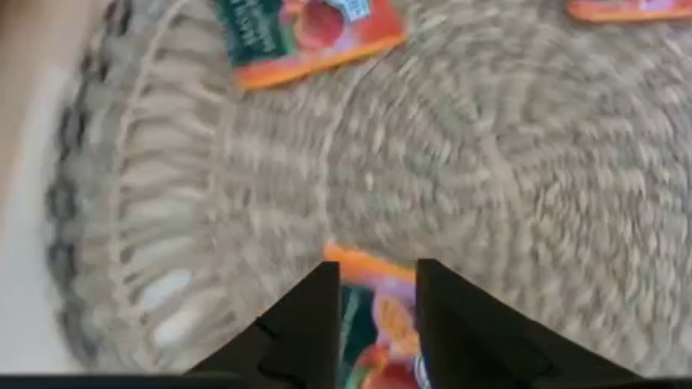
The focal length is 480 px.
> How far off is the spot at [60, 211] from whoever took this picture? No need to be exact. Spell it out.
one hundred ninety-one millimetres
> depth from camera for the spot at [101, 106]
No need to be exact. Spell it out.
one hundred ninety-nine millimetres
> How far does the camera sit from the spot at [625, 340]? No need to be exact. Spell it out.
two hundred seven millimetres
> How far is the spot at [321, 129] from me, looking through this camera? No need to be exact. Spell it out.
two hundred seven millimetres
> Give the depth of the spot at [284, 254] relative to the camera. No need to be exact. Spell it out.
one hundred ninety-seven millimetres
